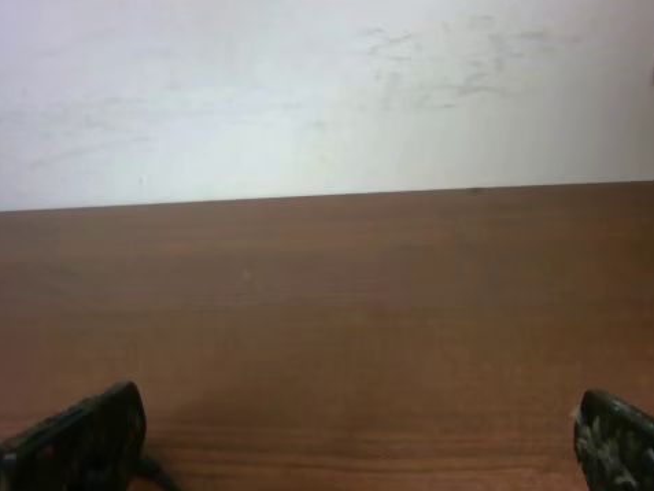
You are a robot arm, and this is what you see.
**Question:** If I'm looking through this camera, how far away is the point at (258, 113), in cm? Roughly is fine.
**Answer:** Close to 59 cm.

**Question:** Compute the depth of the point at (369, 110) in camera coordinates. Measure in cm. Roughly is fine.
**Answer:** Approximately 57 cm.

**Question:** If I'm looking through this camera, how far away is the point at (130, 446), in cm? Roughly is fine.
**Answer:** I'd say 9 cm.

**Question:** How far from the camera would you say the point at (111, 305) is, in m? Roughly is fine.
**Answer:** The point at (111, 305) sits about 0.45 m away.

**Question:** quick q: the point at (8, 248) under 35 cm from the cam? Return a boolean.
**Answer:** false

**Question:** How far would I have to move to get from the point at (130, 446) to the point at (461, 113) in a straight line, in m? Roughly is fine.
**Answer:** I'd say 0.55 m.

